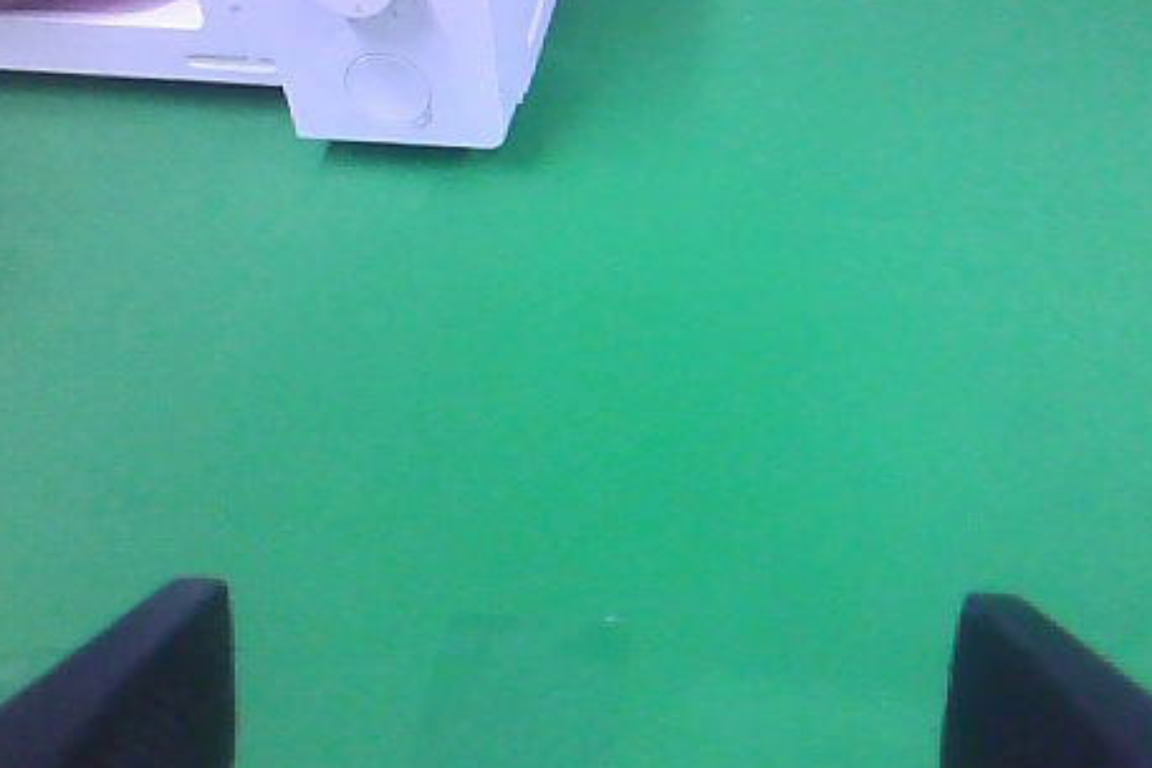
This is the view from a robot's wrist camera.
### Given a 23 mm finger opening, is the round button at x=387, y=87 narrow enough? (yes/no)
No

### answer left or right: which way must the round button move to be horizontally centred in the image?
Right

